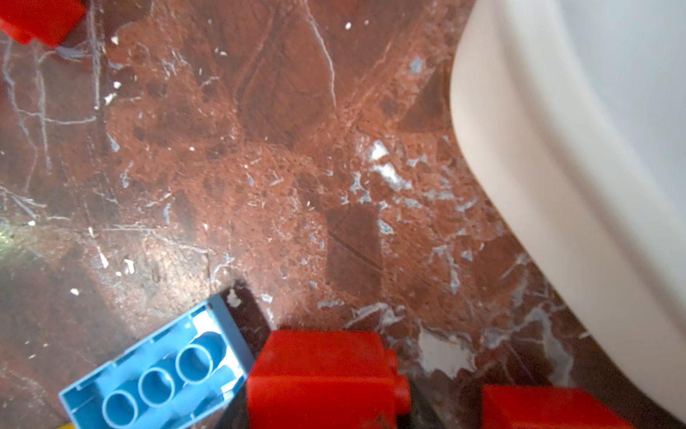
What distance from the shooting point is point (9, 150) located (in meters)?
0.109

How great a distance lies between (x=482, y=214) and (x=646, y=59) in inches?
2.58

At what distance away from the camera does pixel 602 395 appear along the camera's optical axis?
105 mm

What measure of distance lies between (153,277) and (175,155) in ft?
0.146

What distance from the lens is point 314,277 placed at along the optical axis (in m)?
0.107

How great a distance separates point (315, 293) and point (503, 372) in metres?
0.071

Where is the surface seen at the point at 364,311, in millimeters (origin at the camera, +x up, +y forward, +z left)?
(-33, 106, -7)

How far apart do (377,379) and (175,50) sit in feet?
0.407

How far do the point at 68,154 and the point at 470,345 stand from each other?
0.541 ft

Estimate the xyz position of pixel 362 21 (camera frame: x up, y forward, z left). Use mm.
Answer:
(63, 106, -6)

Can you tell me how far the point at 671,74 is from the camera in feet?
0.328

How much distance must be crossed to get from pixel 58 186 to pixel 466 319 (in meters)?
0.161

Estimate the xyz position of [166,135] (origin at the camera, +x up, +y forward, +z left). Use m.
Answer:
(0.028, 0.108, 0.066)

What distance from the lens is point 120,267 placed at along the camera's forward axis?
0.356ft

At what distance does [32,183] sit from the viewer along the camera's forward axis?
10.9 cm

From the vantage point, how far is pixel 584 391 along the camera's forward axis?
0.344 ft

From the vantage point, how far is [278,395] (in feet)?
0.243

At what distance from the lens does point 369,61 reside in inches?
4.16
